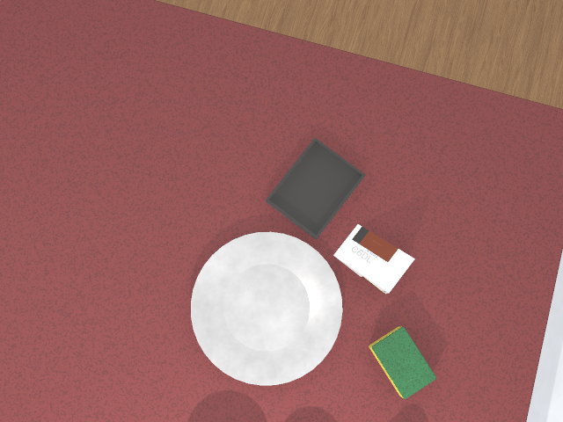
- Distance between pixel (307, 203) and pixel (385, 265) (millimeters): 165
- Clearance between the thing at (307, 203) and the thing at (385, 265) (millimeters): 38
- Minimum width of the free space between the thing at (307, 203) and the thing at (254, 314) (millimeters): 16
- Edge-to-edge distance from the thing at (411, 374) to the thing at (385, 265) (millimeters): 56
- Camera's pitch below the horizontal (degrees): 80
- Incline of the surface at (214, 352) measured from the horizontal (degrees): 12
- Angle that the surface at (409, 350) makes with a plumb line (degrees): 90
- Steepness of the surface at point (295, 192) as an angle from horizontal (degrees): 0
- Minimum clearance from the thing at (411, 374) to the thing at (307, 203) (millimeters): 187
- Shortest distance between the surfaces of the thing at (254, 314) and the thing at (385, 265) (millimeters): 22
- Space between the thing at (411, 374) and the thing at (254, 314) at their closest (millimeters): 54
